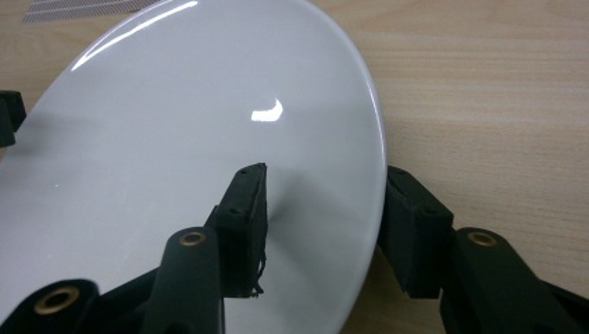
**What's the camera depth reading for the surface at (304, 191)? Use a full sentence.**
The range from the camera to the surface at (304, 191) is 98 millimetres.

**Work out which of the surface at (239, 319) and the surface at (246, 68) is closer to the camera. Use a full sentence.**
For the surface at (239, 319) versus the surface at (246, 68), closer to the camera is the surface at (239, 319).

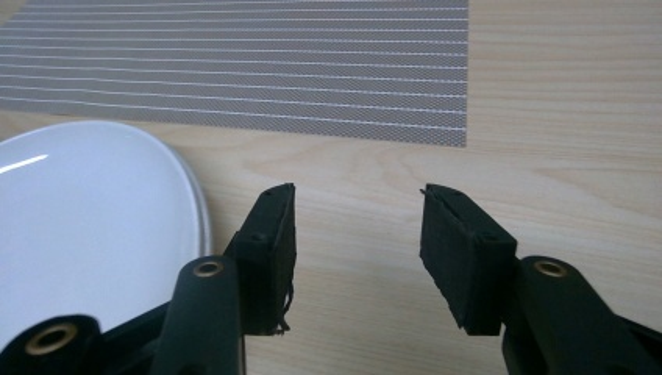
**What's the camera depth reading for the surface at (131, 257)? Use a full sentence.**
The range from the camera to the surface at (131, 257) is 181 millimetres.

**Work out which of the surface at (194, 19) and the surface at (270, 94) is closer to the camera. Use a full sentence.**
For the surface at (194, 19) versus the surface at (270, 94), closer to the camera is the surface at (270, 94).

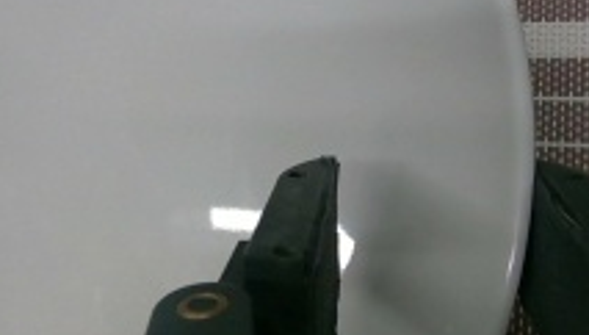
**What's the camera depth reading for the surface at (56, 153)? Use a full sentence.**
The range from the camera to the surface at (56, 153) is 174 millimetres.

**Work out which of the surface at (272, 206) and the surface at (582, 51) is closer to the camera. Use a full sentence.**
For the surface at (272, 206) versus the surface at (582, 51), closer to the camera is the surface at (272, 206).

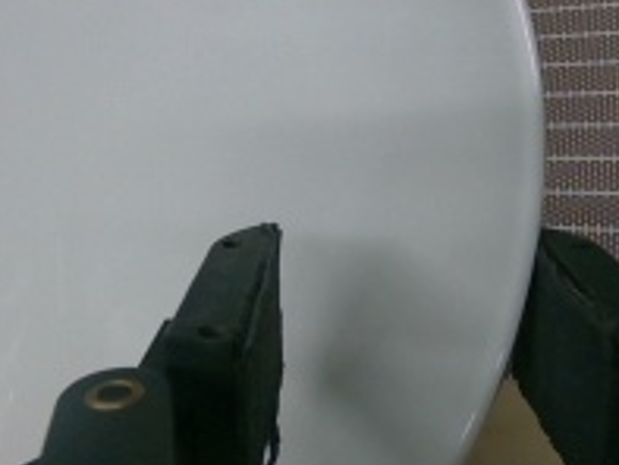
**What's the camera depth reading for the surface at (174, 205)? Use a full sentence.**
The range from the camera to the surface at (174, 205) is 150 millimetres.

**Work out which of the surface at (196, 359) and the surface at (10, 403) is closer to the camera. Use a full sentence.**
For the surface at (196, 359) versus the surface at (10, 403), closer to the camera is the surface at (196, 359).

